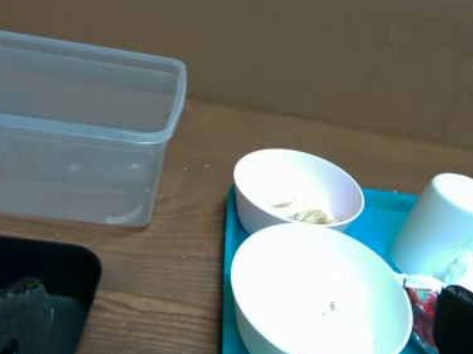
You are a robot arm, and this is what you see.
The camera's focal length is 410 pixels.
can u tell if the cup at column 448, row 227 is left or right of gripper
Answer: right
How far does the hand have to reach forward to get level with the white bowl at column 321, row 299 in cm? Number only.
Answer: 15.6
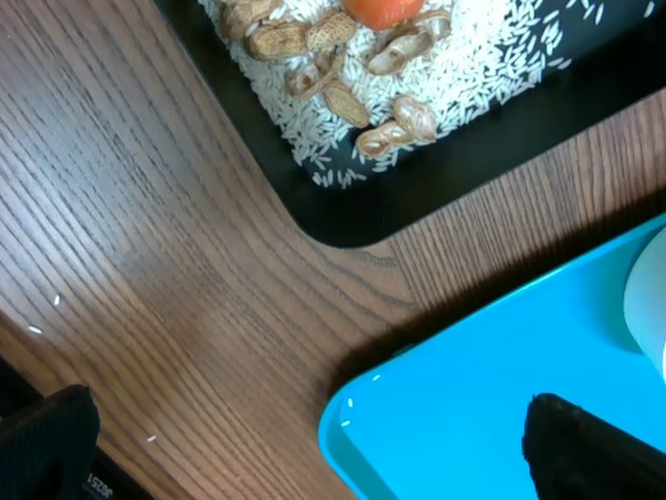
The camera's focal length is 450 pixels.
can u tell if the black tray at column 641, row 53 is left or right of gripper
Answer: right
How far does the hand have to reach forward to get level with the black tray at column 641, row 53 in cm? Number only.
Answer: 11.8
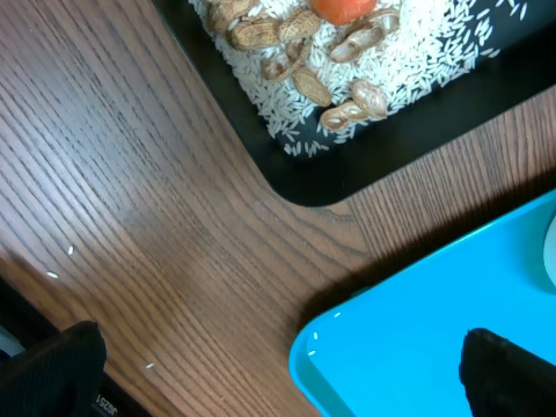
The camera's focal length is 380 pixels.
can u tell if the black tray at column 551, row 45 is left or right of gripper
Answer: right
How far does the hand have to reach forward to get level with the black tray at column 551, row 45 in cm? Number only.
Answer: 11.9
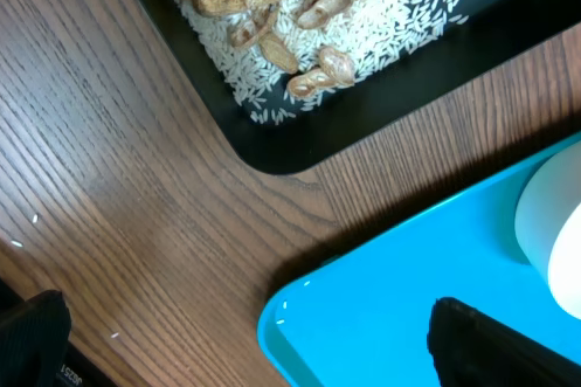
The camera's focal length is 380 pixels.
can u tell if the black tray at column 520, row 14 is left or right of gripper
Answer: right
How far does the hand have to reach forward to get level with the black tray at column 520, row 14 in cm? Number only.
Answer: 11.7
